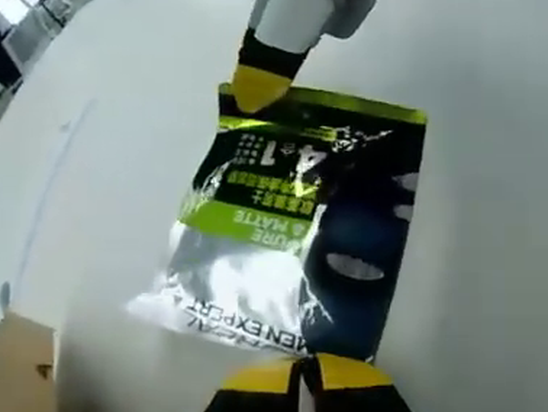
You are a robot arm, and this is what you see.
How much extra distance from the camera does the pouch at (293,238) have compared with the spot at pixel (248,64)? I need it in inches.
0.9 inches
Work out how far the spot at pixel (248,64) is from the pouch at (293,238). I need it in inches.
3.2 inches
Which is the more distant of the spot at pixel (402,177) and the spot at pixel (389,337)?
the spot at pixel (402,177)
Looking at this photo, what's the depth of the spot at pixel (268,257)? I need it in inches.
5.7 inches
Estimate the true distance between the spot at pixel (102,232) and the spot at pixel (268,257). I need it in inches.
5.3 inches
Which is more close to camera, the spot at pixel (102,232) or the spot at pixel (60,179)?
the spot at pixel (102,232)
